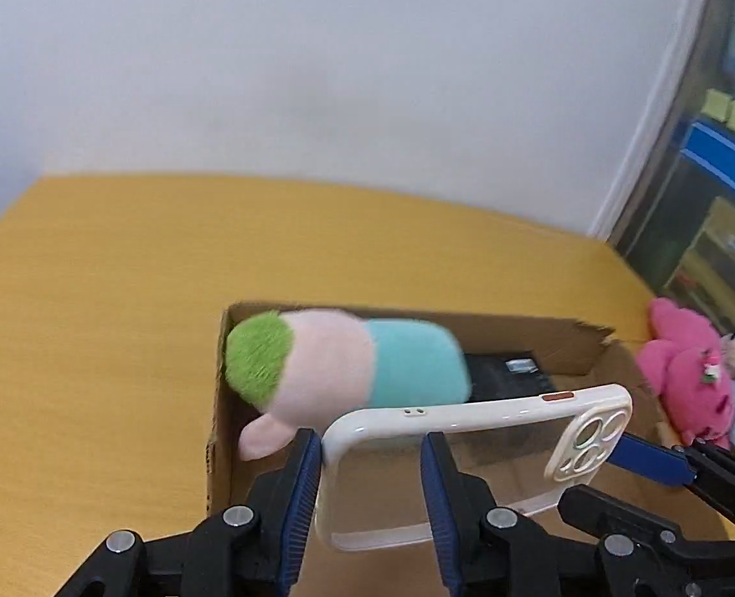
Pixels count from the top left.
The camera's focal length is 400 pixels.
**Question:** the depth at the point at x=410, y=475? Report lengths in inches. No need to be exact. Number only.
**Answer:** 4

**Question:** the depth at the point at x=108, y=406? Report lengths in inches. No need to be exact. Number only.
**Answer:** 11

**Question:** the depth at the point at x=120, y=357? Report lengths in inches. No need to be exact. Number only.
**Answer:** 13

